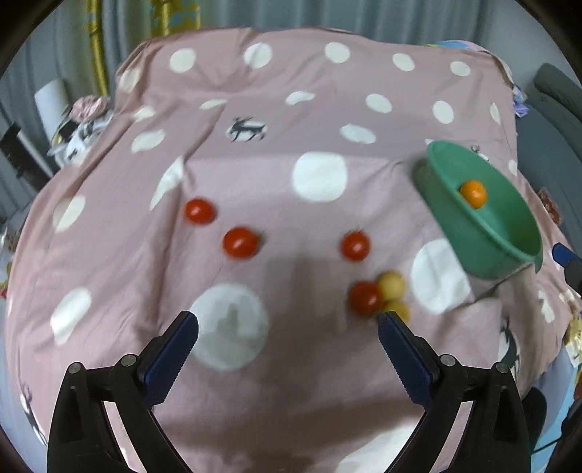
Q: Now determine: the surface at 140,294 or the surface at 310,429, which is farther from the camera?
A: the surface at 140,294
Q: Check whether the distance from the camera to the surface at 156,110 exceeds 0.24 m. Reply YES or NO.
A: YES
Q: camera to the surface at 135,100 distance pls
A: 0.363 m
